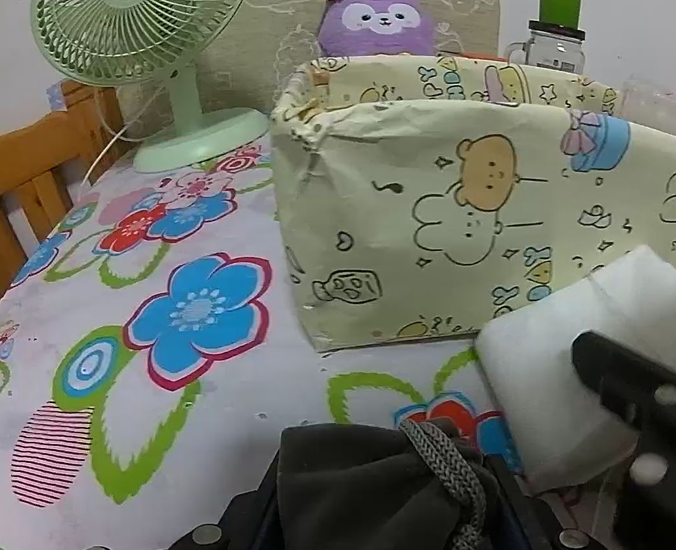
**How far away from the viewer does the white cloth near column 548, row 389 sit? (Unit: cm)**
11.7 centimetres.

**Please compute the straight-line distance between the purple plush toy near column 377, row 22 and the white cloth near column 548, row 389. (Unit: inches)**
17.5 inches.

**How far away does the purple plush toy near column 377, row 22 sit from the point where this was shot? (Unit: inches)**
15.9 inches.

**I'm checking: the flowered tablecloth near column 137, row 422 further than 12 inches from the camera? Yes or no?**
No.

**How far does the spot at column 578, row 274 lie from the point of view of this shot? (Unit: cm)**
13.8 centimetres.

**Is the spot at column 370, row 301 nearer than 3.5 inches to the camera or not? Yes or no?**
No.

